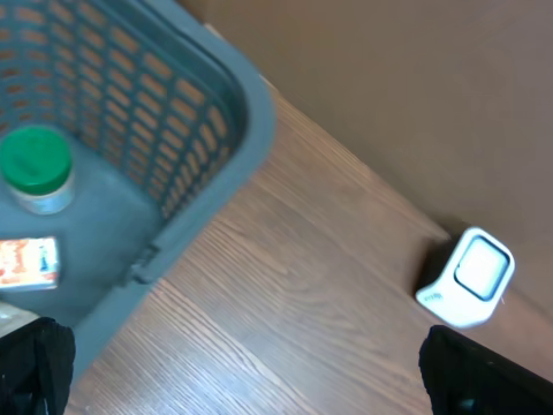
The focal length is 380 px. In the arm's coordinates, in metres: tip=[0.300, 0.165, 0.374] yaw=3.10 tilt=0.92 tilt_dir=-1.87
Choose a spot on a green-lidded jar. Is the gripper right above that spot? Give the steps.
Green-lidded jar: pixel (35, 155)
Going straight down, the gripper lands at: (134, 368)
Error right in the image ≈ -0.127 m
Error up in the image ≈ 0.191 m
Image right, in the arm's axes = (cos(yaw), sin(yaw)) = (cos(3.10), sin(3.10)) = (-0.999, 0.042)
Image up, in the arm's axes = (-sin(yaw), cos(yaw)) = (-0.042, -0.999)
Move = error right × image right + error up × image up = -0.127 × (-0.999, 0.042) + 0.191 × (-0.042, -0.999) = (0.119, -0.196) m
Target = tip + move = (0.300, 0.165) + (0.119, -0.196) = (0.419, -0.031) m
Distance to move = √(0.119² + (-0.196)²) = 0.229 m
Lined up (within 0.02 m)? 0.229 ≥ 0.02, so no
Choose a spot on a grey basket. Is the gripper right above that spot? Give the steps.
Grey basket: pixel (111, 70)
Going straight down, the gripper lands at: (134, 368)
Error right in the image ≈ -0.063 m
Error up in the image ≈ 0.245 m
Image right, in the arm's axes = (cos(yaw), sin(yaw)) = (cos(3.10), sin(3.10)) = (-0.999, 0.042)
Image up, in the arm's axes = (-sin(yaw), cos(yaw)) = (-0.042, -0.999)
Move = error right × image right + error up × image up = -0.063 × (-0.999, 0.042) + 0.245 × (-0.042, -0.999) = (0.053, -0.247) m
Target = tip + move = (0.300, 0.165) + (0.053, -0.247) = (0.353, -0.082) m
Distance to move = √(0.053² + (-0.247)²) = 0.253 m
Lined up (within 0.02 m)? 0.253 ≥ 0.02, so no
